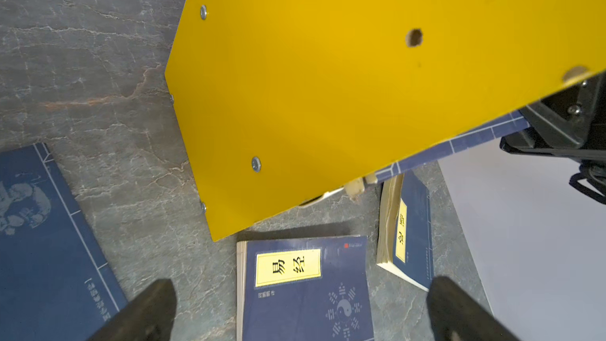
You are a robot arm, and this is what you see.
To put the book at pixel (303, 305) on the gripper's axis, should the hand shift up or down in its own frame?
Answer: You'd move down.
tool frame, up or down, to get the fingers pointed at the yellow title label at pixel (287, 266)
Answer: Move down.
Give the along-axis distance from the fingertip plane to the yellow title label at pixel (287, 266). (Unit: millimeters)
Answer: Something like 163 mm.
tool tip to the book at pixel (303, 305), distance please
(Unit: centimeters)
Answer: I estimate 25.6 cm.
